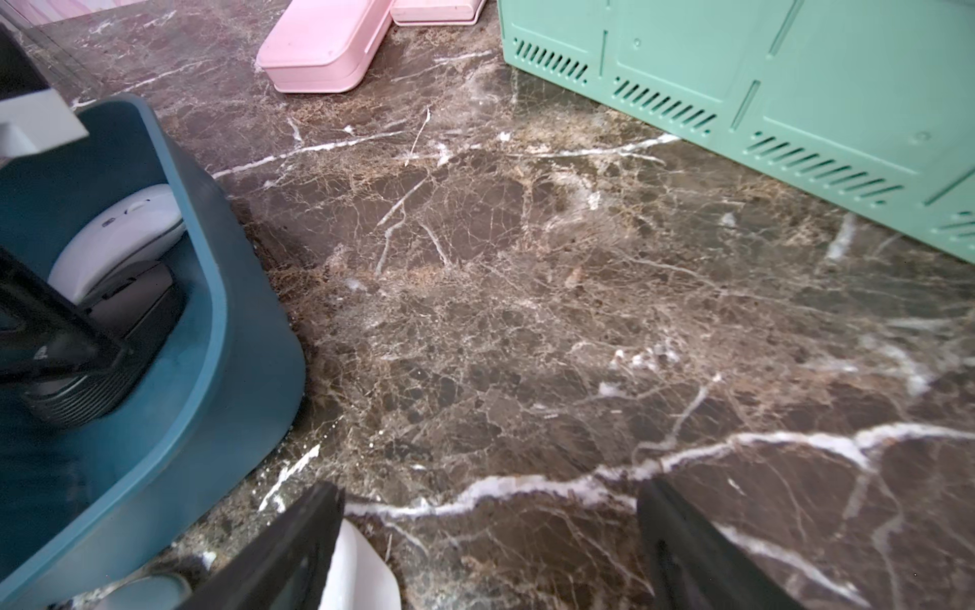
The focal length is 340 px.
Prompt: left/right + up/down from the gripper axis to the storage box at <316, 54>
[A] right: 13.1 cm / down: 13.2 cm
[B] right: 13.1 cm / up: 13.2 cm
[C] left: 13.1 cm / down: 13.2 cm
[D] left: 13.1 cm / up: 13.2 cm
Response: [D] left: 13.1 cm / up: 13.2 cm

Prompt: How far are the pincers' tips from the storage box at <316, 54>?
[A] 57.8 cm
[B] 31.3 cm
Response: [B] 31.3 cm

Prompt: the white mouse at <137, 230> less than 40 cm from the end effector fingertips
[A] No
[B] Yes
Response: [B] Yes

